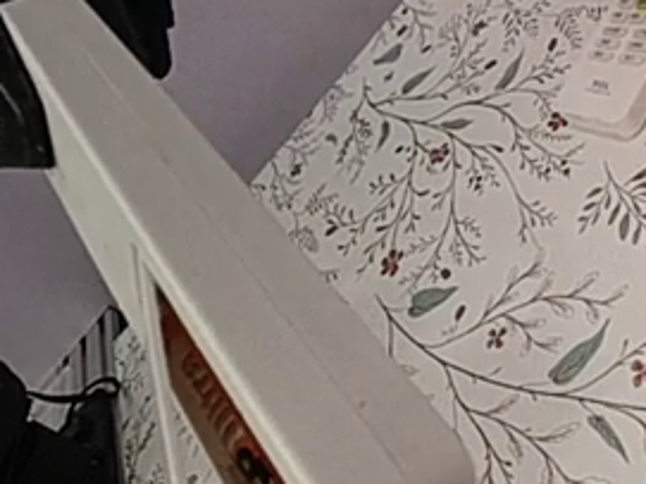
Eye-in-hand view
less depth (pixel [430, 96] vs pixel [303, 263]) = Pixel [303, 263].
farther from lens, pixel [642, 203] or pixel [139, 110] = Pixel [642, 203].
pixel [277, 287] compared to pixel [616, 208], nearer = Pixel [277, 287].
